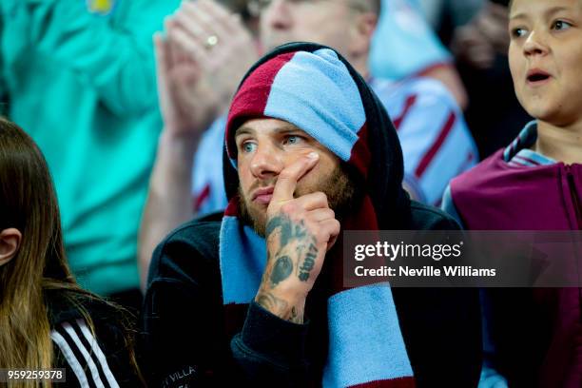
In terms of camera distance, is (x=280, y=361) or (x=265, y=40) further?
(x=265, y=40)

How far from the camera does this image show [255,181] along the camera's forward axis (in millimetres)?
3805

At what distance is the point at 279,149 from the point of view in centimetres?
383

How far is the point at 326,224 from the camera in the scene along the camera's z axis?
143 inches

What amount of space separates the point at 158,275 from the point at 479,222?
2.60 ft

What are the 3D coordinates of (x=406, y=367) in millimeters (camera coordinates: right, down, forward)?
(242, 363, 3656)

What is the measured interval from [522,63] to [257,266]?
2.56 ft

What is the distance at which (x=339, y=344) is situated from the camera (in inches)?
146

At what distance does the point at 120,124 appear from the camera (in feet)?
20.7

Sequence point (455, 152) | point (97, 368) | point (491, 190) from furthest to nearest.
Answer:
point (455, 152)
point (491, 190)
point (97, 368)

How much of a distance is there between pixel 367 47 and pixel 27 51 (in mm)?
1244

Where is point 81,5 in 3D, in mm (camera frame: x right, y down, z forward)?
(-749, -675, 6246)

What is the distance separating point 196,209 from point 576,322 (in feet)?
8.55

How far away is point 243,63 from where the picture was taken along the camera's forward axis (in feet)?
20.4

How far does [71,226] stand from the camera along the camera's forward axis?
621cm

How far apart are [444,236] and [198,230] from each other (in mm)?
587

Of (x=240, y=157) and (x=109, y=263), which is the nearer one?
(x=240, y=157)

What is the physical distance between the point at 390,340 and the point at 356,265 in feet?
0.75

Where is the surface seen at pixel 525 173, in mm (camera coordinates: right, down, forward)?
(548, -48, 4086)

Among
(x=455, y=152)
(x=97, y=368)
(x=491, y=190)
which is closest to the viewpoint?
(x=97, y=368)

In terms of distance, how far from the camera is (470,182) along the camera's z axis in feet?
14.0

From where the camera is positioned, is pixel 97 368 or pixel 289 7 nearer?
pixel 97 368

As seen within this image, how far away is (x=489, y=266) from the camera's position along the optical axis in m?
4.18
